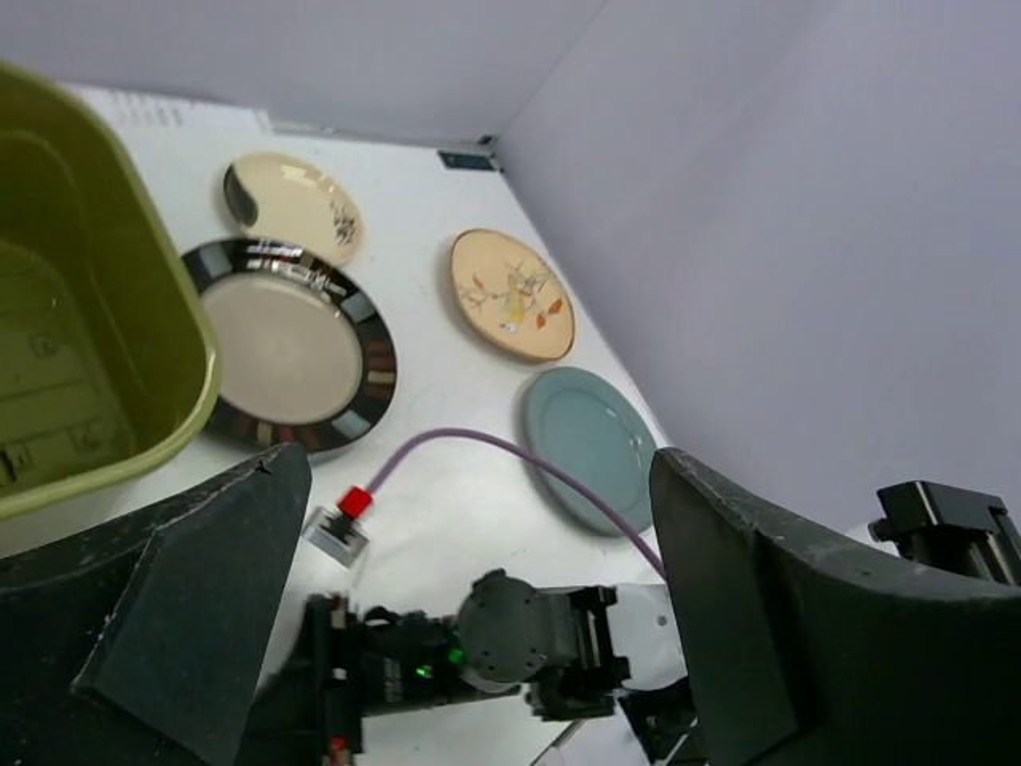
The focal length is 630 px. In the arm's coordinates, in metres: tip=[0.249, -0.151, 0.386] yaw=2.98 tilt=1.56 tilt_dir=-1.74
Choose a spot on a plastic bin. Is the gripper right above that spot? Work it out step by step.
Plastic bin: at (107, 347)
Going straight down, the gripper lands at: (148, 710)
Gap right in the picture ≈ -0.107 m
Gap up in the picture ≈ 0.221 m
Picture right, in the arm's axes = (cos(yaw), sin(yaw)) = (cos(2.98), sin(2.98)) = (-0.987, 0.161)
Picture up, in the arm's axes = (-sin(yaw), cos(yaw)) = (-0.161, -0.987)
Move = gap right × picture right + gap up × picture up = -0.107 × (-0.987, 0.161) + 0.221 × (-0.161, -0.987) = (0.070, -0.235) m
Target = tip + move = (0.249, -0.151) + (0.070, -0.235) = (0.319, -0.386) m
Distance to move = √(0.070² + (-0.235)²) = 0.245 m
Lined up (within 0.02 m)? 0.245 ≥ 0.02, so no
